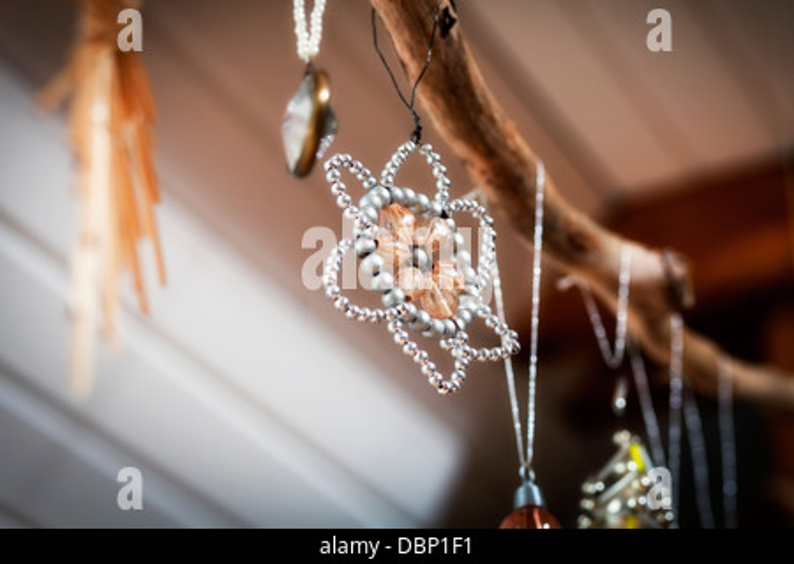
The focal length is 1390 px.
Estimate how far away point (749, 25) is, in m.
0.824
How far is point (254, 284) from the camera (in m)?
0.798
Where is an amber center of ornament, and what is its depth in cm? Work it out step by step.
Location: (420, 259)
Opposite edges: (390, 205), (452, 314)
Size in pixels = √((452 − 390)² + (314 − 205)²) = 125 px
Real size ≈ 4.2 cm
Distance from the camera = focal length × real size / size in pixels = 1390 × 4.2 / 125 = 46.7 cm
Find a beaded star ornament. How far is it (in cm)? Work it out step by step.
Location: (417, 265)
Opposite edges: (348, 155), (464, 379)
Size in pixels = √((464 − 348)² + (379 − 155)²) = 252 px
Real size ≈ 8.4 cm
Distance from the camera = focal length × real size / size in pixels = 1390 × 8.4 / 252 = 46.3 cm
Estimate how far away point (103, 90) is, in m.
0.633
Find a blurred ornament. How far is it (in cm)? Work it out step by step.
Location: (627, 490)
Opposite edges: (609, 527), (644, 448)
Size in pixels = √((644 − 609)² + (527 − 448)²) = 86 px
Real size ≈ 3.6 cm
Distance from the camera = focal length × real size / size in pixels = 1390 × 3.6 / 86 = 58.2 cm
